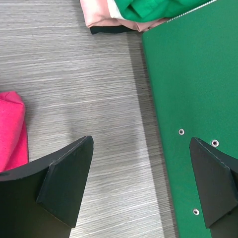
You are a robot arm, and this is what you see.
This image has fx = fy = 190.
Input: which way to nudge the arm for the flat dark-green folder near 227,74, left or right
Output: right
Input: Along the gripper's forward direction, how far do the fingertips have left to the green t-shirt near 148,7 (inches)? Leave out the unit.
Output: 4.2
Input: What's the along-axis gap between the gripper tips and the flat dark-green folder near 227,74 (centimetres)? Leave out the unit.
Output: 5.9
